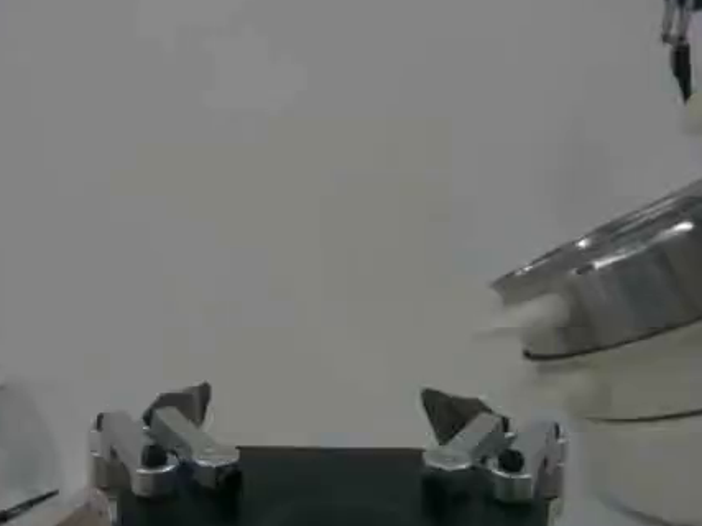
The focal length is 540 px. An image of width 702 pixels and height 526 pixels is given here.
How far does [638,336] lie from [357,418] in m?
0.394

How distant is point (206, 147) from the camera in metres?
0.688

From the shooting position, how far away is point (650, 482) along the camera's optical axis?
432 millimetres

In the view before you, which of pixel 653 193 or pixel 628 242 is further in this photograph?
pixel 653 193

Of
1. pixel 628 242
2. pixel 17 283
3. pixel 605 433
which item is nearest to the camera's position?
pixel 628 242

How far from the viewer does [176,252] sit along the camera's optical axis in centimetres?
68.3

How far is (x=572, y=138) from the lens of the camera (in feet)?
2.480

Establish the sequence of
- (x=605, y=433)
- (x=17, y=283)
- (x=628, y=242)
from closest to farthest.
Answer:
(x=628, y=242)
(x=605, y=433)
(x=17, y=283)

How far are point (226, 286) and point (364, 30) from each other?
38.4 centimetres

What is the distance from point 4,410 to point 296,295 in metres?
0.401

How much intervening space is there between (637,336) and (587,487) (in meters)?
0.237

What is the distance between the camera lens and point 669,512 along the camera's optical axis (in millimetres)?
430

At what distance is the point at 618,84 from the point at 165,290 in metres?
0.658

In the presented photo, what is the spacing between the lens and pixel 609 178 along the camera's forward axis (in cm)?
76.2

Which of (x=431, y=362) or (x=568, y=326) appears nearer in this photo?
(x=568, y=326)

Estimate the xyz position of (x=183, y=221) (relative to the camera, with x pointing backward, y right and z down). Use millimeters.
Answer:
(-684, -218, -54)

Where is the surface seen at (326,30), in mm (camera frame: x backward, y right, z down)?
(-711, -34, -306)

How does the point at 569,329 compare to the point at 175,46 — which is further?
the point at 175,46

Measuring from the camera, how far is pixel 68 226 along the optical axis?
2.199ft

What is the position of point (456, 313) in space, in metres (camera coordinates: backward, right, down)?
(-0.723, 0.133, 0.065)

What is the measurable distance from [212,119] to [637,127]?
0.562m

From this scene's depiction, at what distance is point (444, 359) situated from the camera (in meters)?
0.719

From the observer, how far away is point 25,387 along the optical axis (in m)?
0.668
